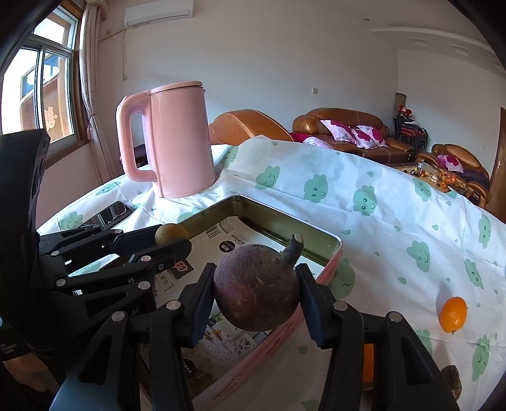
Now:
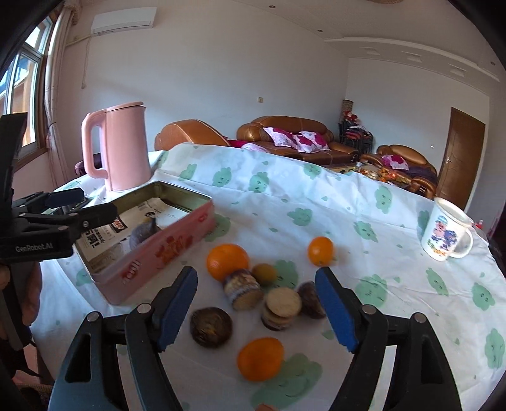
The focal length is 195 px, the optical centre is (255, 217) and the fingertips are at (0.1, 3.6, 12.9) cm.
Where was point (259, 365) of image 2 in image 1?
out of view
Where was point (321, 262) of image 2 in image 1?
[453, 330]
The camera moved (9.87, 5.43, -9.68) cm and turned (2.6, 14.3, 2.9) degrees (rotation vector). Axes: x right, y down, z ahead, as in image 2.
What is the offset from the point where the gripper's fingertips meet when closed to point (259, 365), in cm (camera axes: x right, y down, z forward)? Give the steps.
In image 1: out of view, so can't triangulate
Depth by eye ≈ 11.0 cm
Right of the camera ≈ 0.3 cm
Down from the camera ≈ 10.6 cm
Offset = (right, down, depth) - fingertips = (0.3, 10.6, 11.0) - (0.1, 3.6, 12.9) = (0.2, 7.0, -1.9) cm
Between the fingers? no
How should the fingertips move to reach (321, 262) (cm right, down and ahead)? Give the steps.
In image 1: (453, 330)
Lens distortion: too large to triangulate
Depth by eye ≈ 22.8 cm
Right of the camera ≈ 8.2 cm
Down from the camera ≈ 5.6 cm
Offset = (right, down, depth) - fingertips = (8.2, 5.6, 22.8) - (0.1, 3.6, 12.9) = (8.1, 2.0, 9.9) cm
Between the fingers? no
